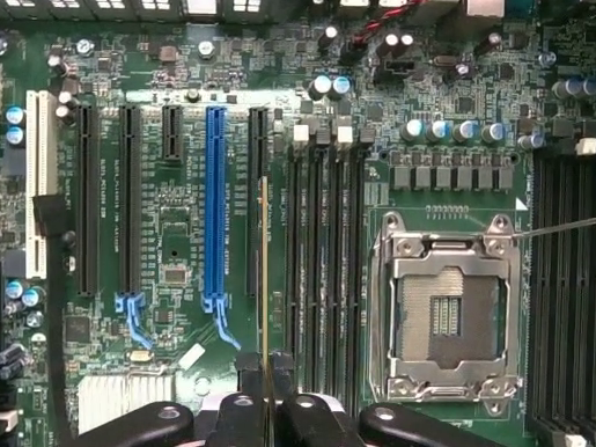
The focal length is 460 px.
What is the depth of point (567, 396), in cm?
22.7
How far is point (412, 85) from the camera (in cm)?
22.4
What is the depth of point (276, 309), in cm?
22.4
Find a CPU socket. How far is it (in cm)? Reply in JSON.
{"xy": [446, 290], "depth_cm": 22.4}
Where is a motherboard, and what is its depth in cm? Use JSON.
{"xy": [340, 160], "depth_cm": 21.9}
